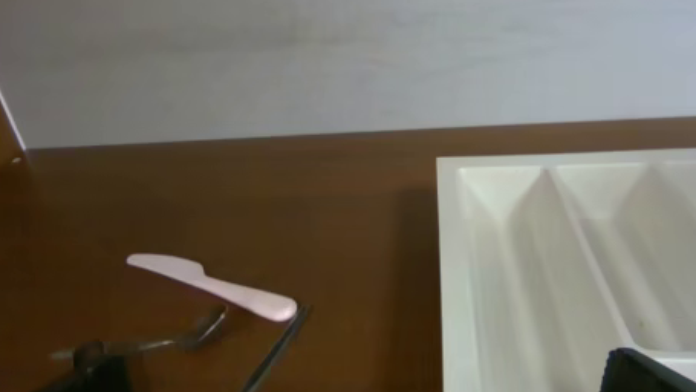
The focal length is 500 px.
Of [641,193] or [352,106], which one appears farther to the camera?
[352,106]

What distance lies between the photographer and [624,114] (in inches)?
22.52

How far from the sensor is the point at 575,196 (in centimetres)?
40.8

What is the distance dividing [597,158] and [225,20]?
0.424m

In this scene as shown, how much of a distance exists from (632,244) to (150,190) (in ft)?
1.559

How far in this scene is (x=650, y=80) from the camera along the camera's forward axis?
550 millimetres

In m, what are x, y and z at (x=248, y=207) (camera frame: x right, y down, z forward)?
(-0.098, 0.011, 0.496)

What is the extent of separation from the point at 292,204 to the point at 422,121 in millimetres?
211

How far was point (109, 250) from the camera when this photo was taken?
18.06 inches

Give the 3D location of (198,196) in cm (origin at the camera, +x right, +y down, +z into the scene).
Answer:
(-15.6, 0.1, 52.7)

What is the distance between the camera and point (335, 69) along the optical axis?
58.9cm

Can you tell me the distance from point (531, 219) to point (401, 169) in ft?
0.534

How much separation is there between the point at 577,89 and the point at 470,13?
0.155 meters

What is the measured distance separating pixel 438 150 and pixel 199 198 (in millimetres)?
263

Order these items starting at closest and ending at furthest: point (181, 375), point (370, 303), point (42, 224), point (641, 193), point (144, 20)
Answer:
point (181, 375), point (370, 303), point (641, 193), point (42, 224), point (144, 20)

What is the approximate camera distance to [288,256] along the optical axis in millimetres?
419

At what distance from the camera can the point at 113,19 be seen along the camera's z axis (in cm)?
59.4

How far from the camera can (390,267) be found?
0.391 m

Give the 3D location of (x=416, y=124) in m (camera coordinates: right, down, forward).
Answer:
(0.085, -0.088, 0.611)

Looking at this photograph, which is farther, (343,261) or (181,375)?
(343,261)

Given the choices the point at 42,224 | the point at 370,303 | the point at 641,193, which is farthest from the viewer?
the point at 42,224

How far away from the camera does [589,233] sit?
397 mm

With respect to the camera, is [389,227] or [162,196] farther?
[162,196]
